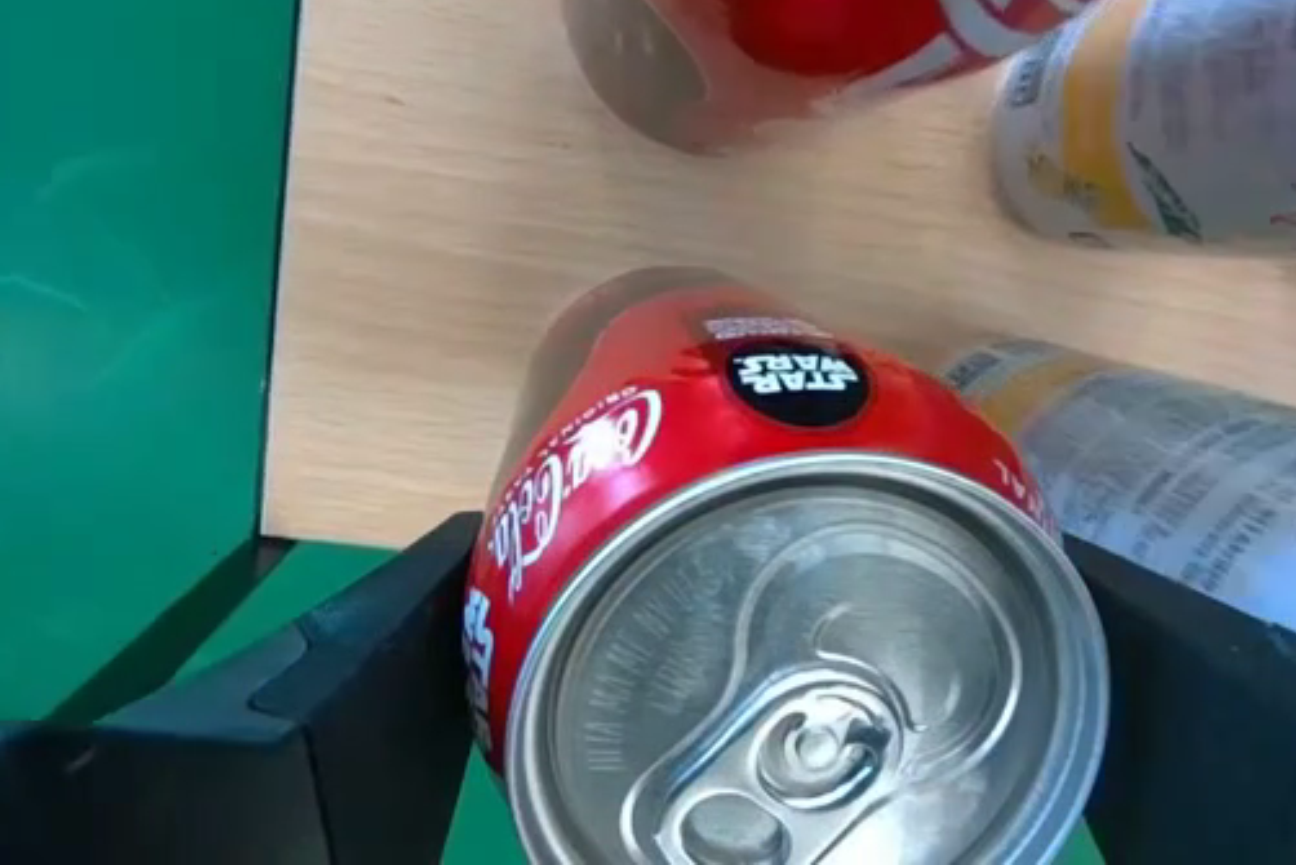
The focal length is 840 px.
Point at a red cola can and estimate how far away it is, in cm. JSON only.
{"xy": [788, 633], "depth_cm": 7.3}
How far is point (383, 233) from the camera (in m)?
0.181
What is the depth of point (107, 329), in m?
0.218
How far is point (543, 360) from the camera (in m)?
0.184
